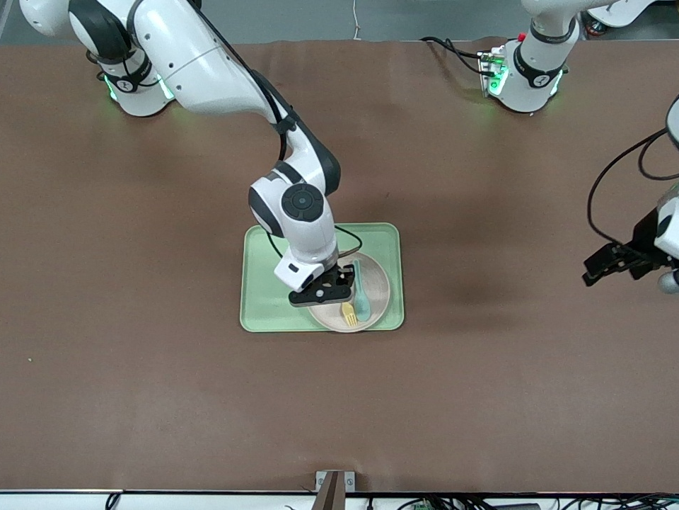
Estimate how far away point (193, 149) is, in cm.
126.2
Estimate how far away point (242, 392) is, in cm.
103.9
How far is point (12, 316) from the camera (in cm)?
110.6
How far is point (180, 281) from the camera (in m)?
1.135
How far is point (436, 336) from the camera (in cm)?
107.0
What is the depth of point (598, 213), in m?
1.176
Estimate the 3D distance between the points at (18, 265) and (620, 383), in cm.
144.3
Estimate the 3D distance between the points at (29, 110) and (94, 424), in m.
0.900
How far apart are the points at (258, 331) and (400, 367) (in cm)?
33.7
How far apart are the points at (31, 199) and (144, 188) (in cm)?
29.4
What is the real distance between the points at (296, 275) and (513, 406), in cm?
56.7
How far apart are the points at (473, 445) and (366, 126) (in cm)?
83.0
